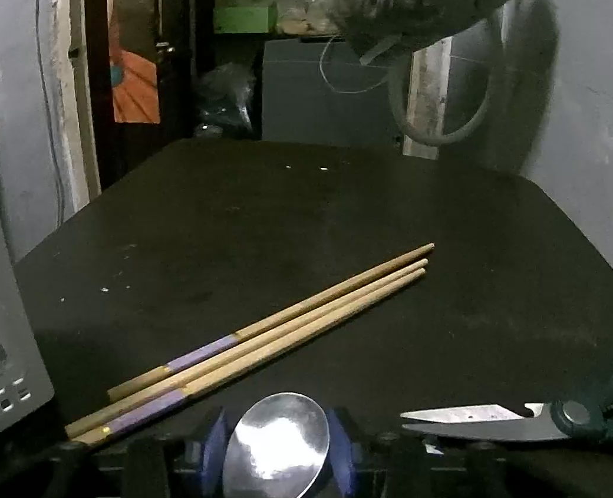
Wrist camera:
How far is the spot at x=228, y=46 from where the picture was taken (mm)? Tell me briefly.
Estimated at 1867 millimetres.
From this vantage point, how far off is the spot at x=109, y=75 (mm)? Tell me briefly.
Roughly 909 millimetres from the viewpoint.
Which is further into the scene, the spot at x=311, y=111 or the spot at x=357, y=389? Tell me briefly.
Looks like the spot at x=311, y=111.
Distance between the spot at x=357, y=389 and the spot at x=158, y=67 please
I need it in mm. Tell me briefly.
About 1597 millimetres, straight-line.
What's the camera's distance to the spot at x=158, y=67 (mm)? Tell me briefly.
Close to 1478 millimetres.
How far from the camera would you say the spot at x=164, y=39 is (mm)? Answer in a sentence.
It's about 1443 millimetres away.
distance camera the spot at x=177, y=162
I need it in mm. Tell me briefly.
Around 470 millimetres.
